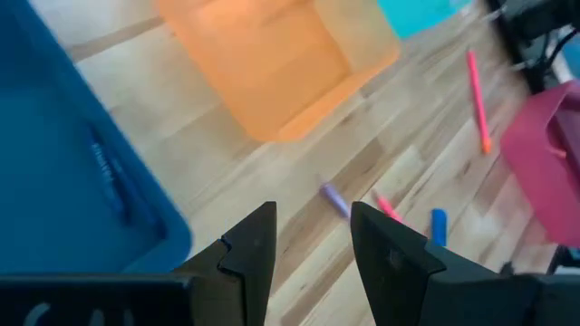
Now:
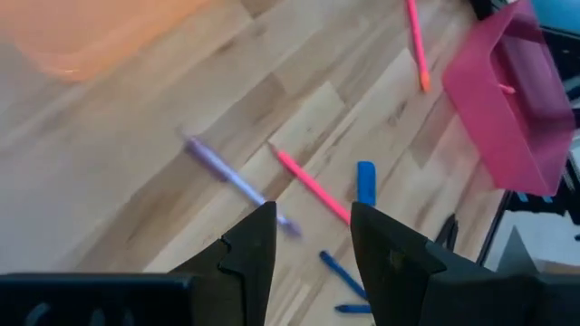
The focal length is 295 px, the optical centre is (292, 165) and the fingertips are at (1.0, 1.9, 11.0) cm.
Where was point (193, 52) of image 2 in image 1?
[328, 123]
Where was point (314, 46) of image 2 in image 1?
[404, 117]
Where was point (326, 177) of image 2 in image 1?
[410, 219]
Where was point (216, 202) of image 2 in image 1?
[336, 232]
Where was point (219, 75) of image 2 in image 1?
[342, 139]
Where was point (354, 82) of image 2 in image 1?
[431, 145]
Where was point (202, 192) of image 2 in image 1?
[328, 223]
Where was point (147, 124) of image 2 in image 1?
[299, 172]
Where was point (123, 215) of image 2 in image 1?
[281, 235]
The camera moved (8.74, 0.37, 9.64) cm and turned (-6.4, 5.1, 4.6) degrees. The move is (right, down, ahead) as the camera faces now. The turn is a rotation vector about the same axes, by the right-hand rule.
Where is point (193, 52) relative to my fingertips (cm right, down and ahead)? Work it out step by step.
In image 1: (328, 123)
Lens distortion: small
With the camera's turn undone = (328, 123) rotated by (6.4, -5.1, -4.6) degrees = (297, 87)
Shift in x = 297 - 193 = 104 px
Pixels from centre = 297 - 292 = 5 px
Depth = (focal length · move right - pixels from centre · move ahead) / shift = (295 · 8.74 - 5 · 9.64) / 104 = (2578.3 - 48.2) / 104 = 2530.1 / 104 = 24.3 cm
Right of the camera ≈ -8.2 cm
Down from the camera ≈ -9.5 cm
Offset = (right, down, depth) - fingertips = (-8.2, -9.5, 24.3) - (1.0, 1.9, 11.0) = (-9.2, -11.4, 13.3) cm
Between the fingers? no
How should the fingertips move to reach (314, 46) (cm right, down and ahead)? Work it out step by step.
In image 1: (404, 117)
Lens distortion: small
With the camera's turn undone = (404, 117) rotated by (6.4, -5.1, -4.6) degrees = (372, 76)
Shift in x = 372 - 314 = 58 px
Pixels from centre = 372 - 292 = 80 px
Depth = (focal length · move right - pixels from centre · move ahead) / shift = (295 · 8.74 - 80 · 9.64) / 58 = (2578.3 - 771.2) / 58 = 1807.1 / 58 = 31.2 cm
Right of the camera = (x - centre x) · depth / focal length = (314 - 292) · 31.2 / 295 = 2.3 cm
Down from the camera = (y - centre y) · depth / focal length = (46 - 165) · 31.2 / 295 = -12.6 cm
Offset = (right, down, depth) - fingertips = (2.3, -12.6, 31.2) - (1.0, 1.9, 11.0) = (1.3, -14.5, 20.2) cm
Between the fingers? no
